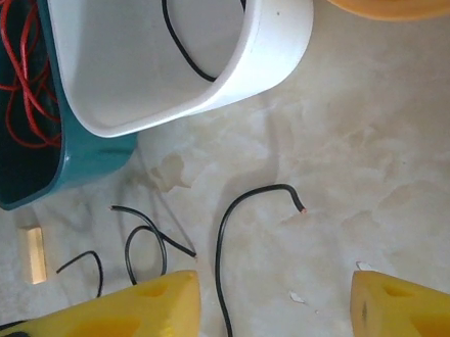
Which is positioned farther from the gripper's fingertips, the teal plastic tray @ column 21, row 175 or the white tray @ column 128, row 81? Answer: The teal plastic tray
Is the gap between the gripper fingertips and the small wooden block @ column 31, row 237 larger than 100 cm, measured in a straight line? Yes or no? Answer: No
